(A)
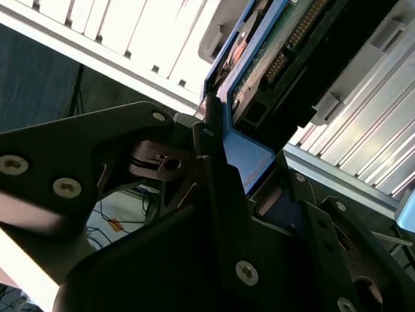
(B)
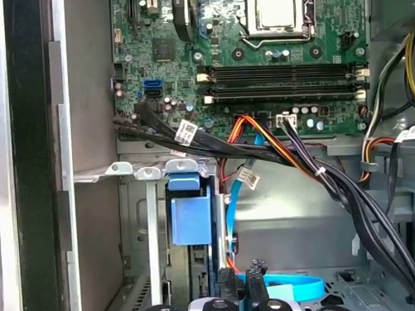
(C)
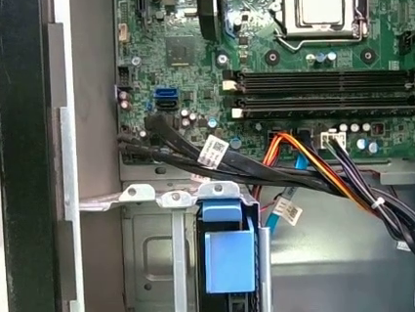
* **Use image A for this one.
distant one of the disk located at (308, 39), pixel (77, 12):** pixel (77, 12)
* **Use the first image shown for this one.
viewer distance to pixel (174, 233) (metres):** 0.074
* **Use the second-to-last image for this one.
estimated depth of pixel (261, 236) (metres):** 0.341
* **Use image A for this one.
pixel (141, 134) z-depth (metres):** 0.100
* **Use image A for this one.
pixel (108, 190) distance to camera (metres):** 0.099
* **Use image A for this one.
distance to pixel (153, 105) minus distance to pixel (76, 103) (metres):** -1.084
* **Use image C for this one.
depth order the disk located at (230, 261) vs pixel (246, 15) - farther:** pixel (246, 15)
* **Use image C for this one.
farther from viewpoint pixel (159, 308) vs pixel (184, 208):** pixel (159, 308)
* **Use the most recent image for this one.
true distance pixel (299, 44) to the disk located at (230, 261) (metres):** 0.204
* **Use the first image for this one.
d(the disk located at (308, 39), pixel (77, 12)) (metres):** 0.351
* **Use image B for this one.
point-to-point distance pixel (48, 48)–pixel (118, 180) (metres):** 0.189
